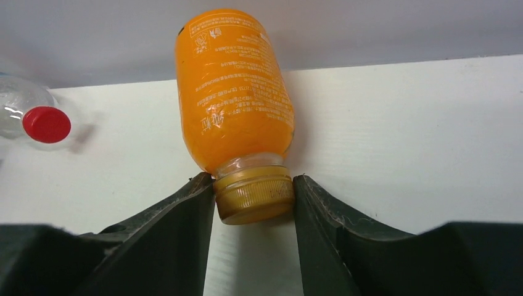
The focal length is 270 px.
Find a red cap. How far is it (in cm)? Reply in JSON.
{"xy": [46, 123], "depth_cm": 22.9}
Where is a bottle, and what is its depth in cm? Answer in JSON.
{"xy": [237, 111], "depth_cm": 12.3}
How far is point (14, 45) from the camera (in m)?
0.295
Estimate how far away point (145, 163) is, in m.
0.209
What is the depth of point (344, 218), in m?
0.085
